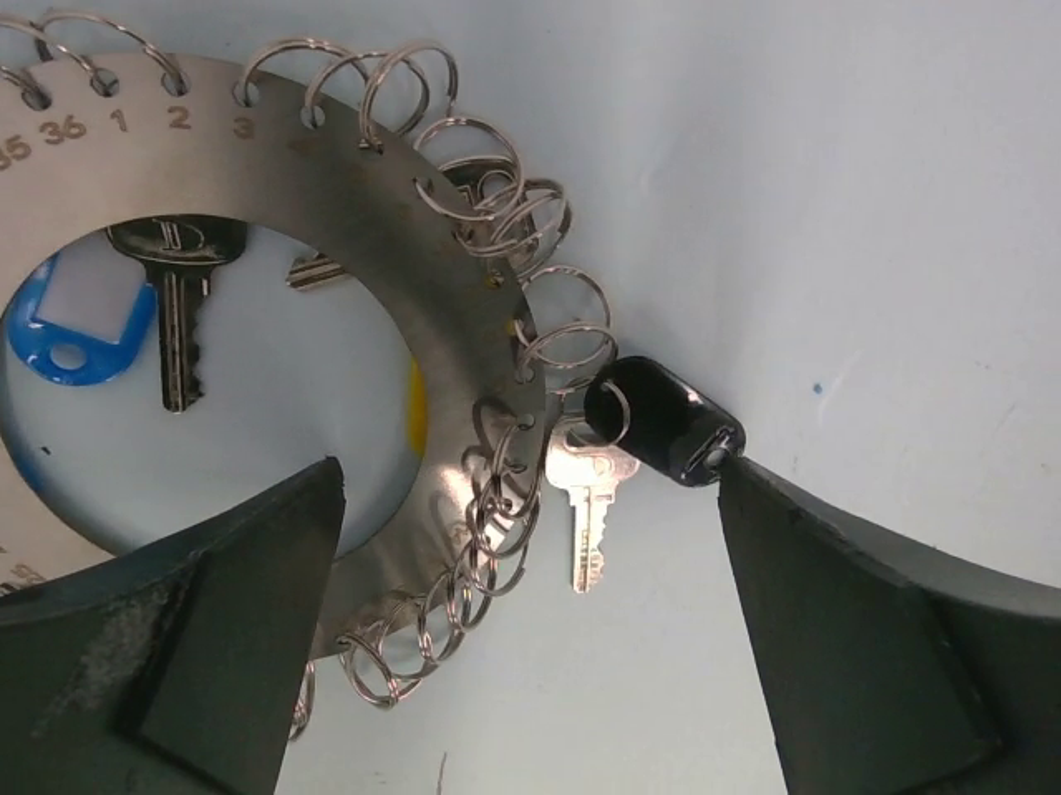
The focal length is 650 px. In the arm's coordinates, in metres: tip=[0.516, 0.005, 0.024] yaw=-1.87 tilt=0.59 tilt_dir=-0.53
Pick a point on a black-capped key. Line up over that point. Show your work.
Black-capped key: pixel (663, 423)
Where the gripper would land: (523, 466)
Error right in the image ≈ 0.032 m
Error up in the image ≈ 0.012 m
Image right, in the arm's axes = (cos(yaw), sin(yaw)) = (cos(-1.87), sin(-1.87)) = (-0.295, -0.956)
Image up, in the arm's axes = (-sin(yaw), cos(yaw)) = (0.956, -0.295)
Move = error right * image right + error up * image up = 0.032 * (-0.295, -0.956) + 0.012 * (0.956, -0.295) = (0.002, -0.034) m
Target = tip + move = (0.516, 0.005) + (0.002, -0.034) = (0.518, -0.029) m
Distance to move = sqrt(0.002^2 + (-0.034)^2) = 0.034 m
Lined up already (within 0.02 m)? 0.034 >= 0.02, so no
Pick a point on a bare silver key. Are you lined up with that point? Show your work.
Bare silver key: pixel (584, 502)
Where the gripper would land: (523, 466)
Error right in the image ≈ 0.015 m
Error up in the image ≈ -0.012 m
Image right, in the arm's axes = (cos(yaw), sin(yaw)) = (cos(-1.87), sin(-1.87)) = (-0.295, -0.956)
Image up, in the arm's axes = (-sin(yaw), cos(yaw)) = (0.956, -0.295)
Move = error right * image right + error up * image up = 0.015 * (-0.295, -0.956) + (-0.012) * (0.956, -0.295) = (-0.016, -0.011) m
Target = tip + move = (0.516, 0.005) + (-0.016, -0.011) = (0.500, -0.006) m
Distance to move = sqrt((-0.016)^2 + (-0.011)^2) = 0.019 m
Lined up (within 0.02 m)? 0.019 < 0.02, so yes
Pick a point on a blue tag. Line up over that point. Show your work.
Blue tag: pixel (67, 325)
Where the gripper would land: (523, 466)
Error right in the image ≈ -0.094 m
Error up in the image ≈ 0.038 m
Image right, in the arm's axes = (cos(yaw), sin(yaw)) = (cos(-1.87), sin(-1.87)) = (-0.295, -0.956)
Image up, in the arm's axes = (-sin(yaw), cos(yaw)) = (0.956, -0.295)
Move = error right * image right + error up * image up = -0.094 * (-0.295, -0.956) + 0.038 * (0.956, -0.295) = (0.064, 0.079) m
Target = tip + move = (0.516, 0.005) + (0.064, 0.079) = (0.580, 0.084) m
Distance to move = sqrt(0.064^2 + 0.079^2) = 0.102 m
Lined up already (within 0.02 m)? 0.102 >= 0.02, so no
